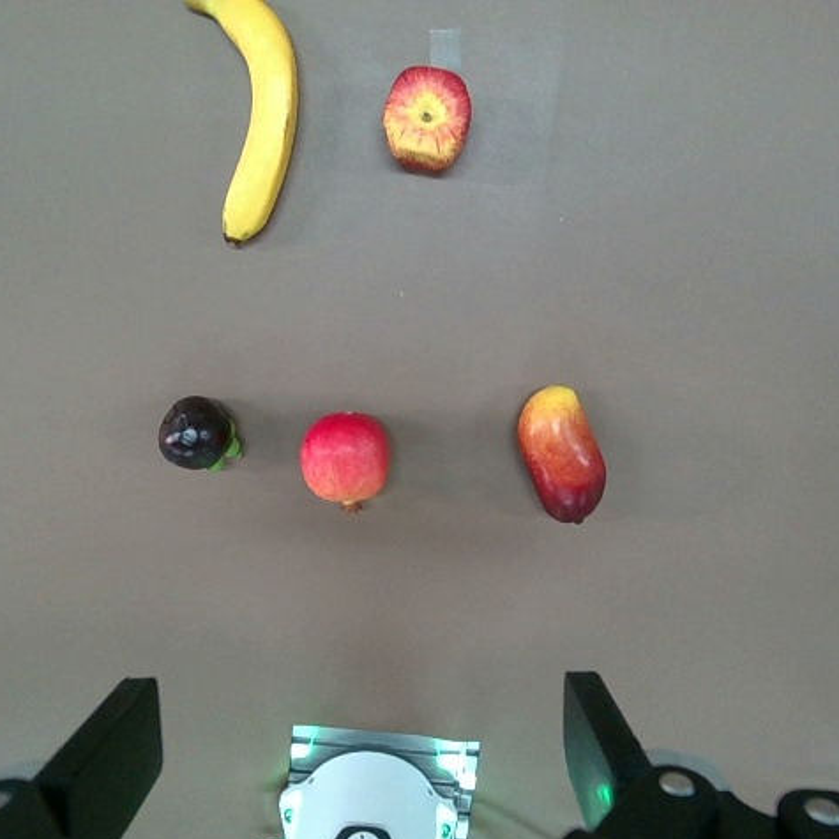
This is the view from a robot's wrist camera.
**Before approaching the red apple near (x=426, y=122), how far must I move horizontally and vertically to be lined up?
Options: left by 1 inch, down by 10 inches | right by 1 inch, down by 10 inches | right by 1 inch, up by 10 inches | left by 1 inch, up by 10 inches**
right by 1 inch, up by 10 inches

**Before approaching the elongated red-yellow fruit near (x=559, y=445), how far must I move horizontally and vertically to be lined up?
Options: right by 5 inches, up by 1 inch | left by 5 inches, up by 1 inch**
right by 5 inches, up by 1 inch

**How far forward until the jaws are level with the elongated red-yellow fruit near (x=559, y=445)?
Options: 5 inches | 8 inches | 11 inches | 16 inches**
16 inches

**How far forward is the red apple near (x=426, y=122), measured from the fingertips along where the gripper points?
Options: 26 inches | 48 inches | 14 inches**
14 inches

